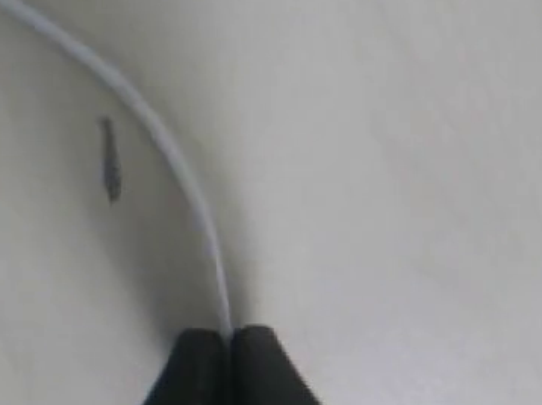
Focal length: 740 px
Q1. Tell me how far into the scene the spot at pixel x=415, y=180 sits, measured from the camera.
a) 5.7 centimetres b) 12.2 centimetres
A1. b)

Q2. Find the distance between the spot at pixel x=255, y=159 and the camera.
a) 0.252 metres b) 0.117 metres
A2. b)

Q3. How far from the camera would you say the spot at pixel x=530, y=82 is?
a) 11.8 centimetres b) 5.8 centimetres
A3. a)

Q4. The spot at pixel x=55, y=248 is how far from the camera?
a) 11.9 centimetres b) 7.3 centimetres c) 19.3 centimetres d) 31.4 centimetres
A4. a)

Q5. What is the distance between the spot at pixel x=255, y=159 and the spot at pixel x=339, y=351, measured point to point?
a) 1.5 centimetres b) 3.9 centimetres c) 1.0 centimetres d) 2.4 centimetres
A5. b)

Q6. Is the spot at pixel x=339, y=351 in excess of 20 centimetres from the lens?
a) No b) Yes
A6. a)

